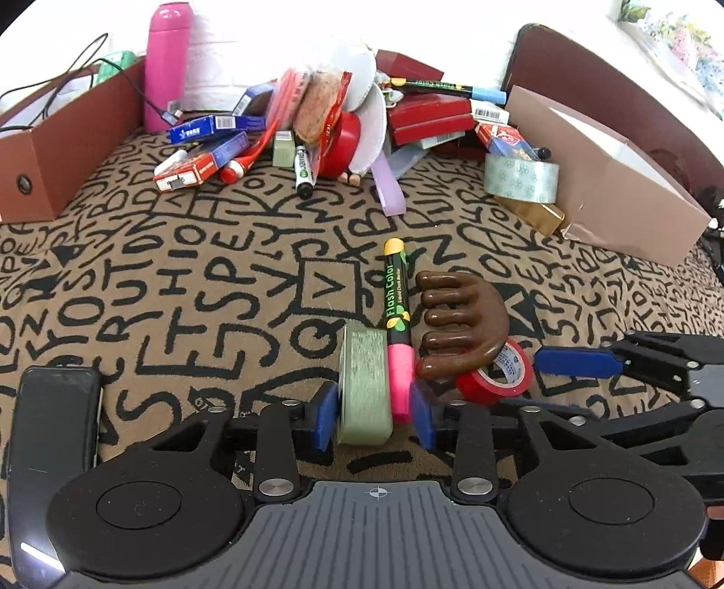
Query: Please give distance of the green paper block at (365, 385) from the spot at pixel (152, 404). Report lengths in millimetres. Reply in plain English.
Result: My estimate is 119 mm.
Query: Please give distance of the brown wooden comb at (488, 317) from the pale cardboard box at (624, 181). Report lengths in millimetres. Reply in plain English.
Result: My estimate is 266 mm.
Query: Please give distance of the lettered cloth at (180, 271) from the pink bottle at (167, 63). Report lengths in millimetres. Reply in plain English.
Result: My estimate is 347 mm.
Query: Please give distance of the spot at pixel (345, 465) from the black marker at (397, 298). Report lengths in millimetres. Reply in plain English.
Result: My estimate is 102 mm.
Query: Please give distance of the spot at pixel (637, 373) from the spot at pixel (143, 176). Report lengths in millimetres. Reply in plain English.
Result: My estimate is 462 mm.
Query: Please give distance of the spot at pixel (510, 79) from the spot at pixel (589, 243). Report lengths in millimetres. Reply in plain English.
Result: My estimate is 303 mm.
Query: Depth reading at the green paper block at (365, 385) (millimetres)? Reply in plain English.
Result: Roughly 153 mm from the viewpoint.
